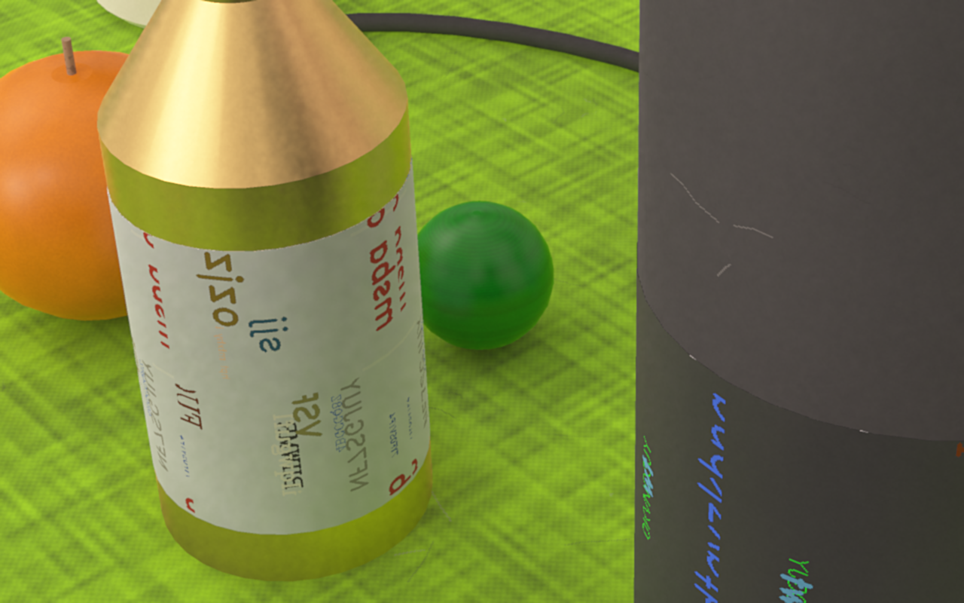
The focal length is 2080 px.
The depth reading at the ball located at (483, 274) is fifty-four centimetres.
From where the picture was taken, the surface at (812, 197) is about twenty-seven centimetres away.
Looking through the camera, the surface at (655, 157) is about twenty-nine centimetres away.
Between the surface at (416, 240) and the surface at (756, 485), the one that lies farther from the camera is the surface at (416, 240).
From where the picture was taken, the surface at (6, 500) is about fifty-two centimetres away.
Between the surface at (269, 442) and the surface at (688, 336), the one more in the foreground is the surface at (688, 336).
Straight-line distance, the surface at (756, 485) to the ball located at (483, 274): twenty-four centimetres.
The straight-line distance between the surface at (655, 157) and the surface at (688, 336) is three centimetres.
